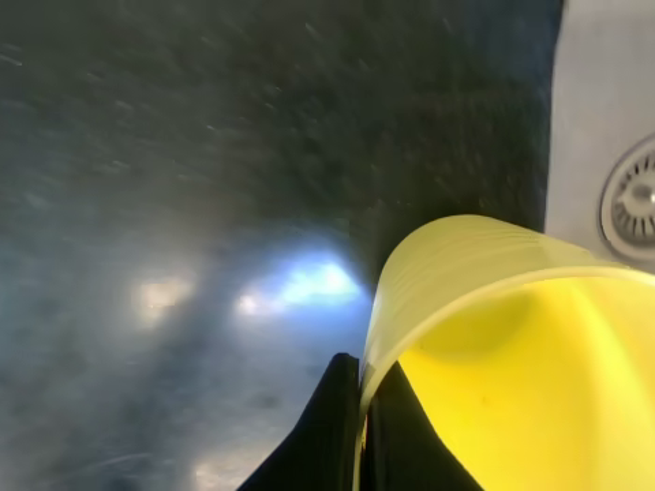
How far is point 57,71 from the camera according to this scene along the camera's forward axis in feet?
0.441

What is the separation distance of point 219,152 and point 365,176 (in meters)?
0.050

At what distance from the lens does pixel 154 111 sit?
0.141 metres

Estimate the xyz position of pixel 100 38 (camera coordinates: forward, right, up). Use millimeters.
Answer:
(133, -68, 62)

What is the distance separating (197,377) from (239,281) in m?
0.042

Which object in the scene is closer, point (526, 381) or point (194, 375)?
point (526, 381)

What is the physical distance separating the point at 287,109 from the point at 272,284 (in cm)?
6.1

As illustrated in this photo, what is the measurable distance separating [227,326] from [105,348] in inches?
1.74

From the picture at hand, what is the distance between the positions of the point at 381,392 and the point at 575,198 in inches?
5.13

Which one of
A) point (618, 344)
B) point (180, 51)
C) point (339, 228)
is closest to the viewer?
point (618, 344)

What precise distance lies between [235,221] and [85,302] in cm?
6.0

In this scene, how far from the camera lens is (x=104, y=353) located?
162mm

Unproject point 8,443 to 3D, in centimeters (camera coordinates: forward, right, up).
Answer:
(16.8, -12.0, -7.5)

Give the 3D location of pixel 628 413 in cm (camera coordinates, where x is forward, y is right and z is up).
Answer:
(11.0, 7.7, -4.3)

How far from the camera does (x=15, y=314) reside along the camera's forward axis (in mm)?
154

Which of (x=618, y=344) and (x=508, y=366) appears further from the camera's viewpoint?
(x=508, y=366)

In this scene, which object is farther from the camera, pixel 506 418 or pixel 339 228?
pixel 339 228

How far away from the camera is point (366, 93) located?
0.146 meters

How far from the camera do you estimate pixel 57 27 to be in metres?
0.131

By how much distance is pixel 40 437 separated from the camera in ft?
0.552

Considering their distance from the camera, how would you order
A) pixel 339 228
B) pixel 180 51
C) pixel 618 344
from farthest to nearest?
pixel 339 228, pixel 180 51, pixel 618 344

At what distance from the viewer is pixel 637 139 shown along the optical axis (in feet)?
0.532

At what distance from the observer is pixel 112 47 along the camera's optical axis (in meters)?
0.134
